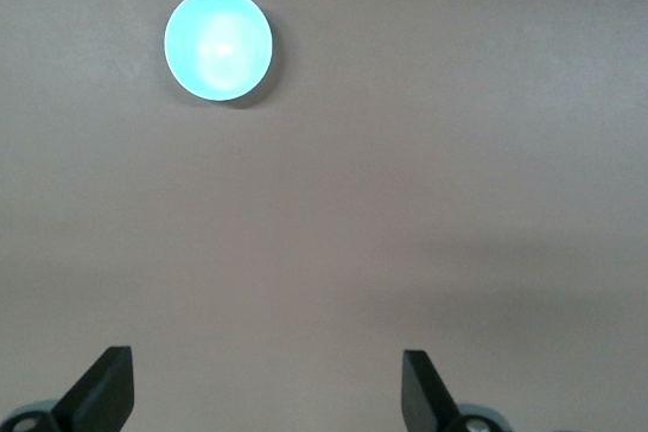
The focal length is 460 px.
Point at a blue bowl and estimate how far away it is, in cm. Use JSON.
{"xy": [218, 44], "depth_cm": 53.7}
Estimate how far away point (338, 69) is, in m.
0.55
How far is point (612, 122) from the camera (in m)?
0.55
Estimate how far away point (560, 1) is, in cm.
52.8
